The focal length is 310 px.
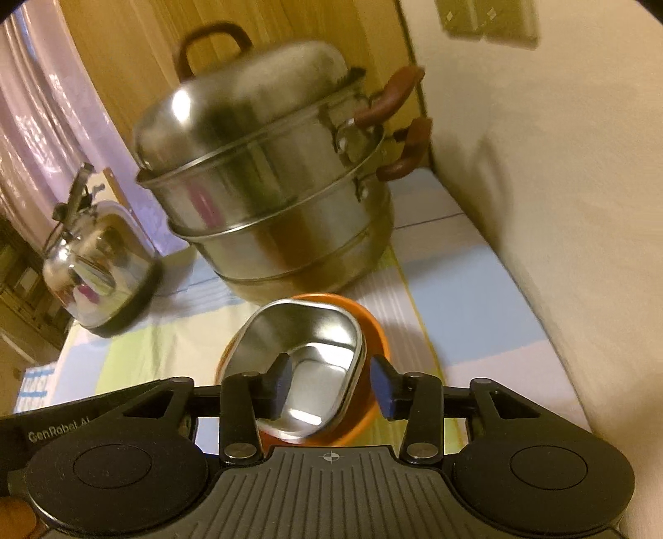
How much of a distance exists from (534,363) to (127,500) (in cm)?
31.0

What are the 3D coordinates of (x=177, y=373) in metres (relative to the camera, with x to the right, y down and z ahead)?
(-0.205, 0.118, 0.375)

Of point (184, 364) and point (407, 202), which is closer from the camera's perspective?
point (184, 364)

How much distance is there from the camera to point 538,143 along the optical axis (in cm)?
19.6

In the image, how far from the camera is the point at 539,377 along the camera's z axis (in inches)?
9.01

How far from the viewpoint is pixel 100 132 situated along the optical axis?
1074 millimetres

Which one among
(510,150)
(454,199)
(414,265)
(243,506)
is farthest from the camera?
(454,199)

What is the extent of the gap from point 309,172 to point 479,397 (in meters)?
0.224

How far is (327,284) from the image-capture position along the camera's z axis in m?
0.340

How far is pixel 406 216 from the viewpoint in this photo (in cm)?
44.1

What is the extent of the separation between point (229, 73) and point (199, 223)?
0.465 feet

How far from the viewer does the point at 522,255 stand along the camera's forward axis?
0.290 meters

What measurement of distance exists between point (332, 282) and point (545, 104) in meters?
0.275

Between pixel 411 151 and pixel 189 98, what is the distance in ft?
0.650

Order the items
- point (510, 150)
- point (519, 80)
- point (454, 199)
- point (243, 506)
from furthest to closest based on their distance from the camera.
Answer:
1. point (454, 199)
2. point (510, 150)
3. point (519, 80)
4. point (243, 506)

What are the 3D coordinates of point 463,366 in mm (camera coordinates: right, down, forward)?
(129, 75, 267)

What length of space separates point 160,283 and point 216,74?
0.438 m

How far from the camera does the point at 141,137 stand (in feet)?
0.777

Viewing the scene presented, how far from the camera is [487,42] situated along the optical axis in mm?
190

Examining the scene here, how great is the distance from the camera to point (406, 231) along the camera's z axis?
0.419 meters

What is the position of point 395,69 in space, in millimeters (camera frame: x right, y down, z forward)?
(108, -346, 397)

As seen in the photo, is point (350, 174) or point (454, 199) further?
point (454, 199)

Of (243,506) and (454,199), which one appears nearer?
(243,506)
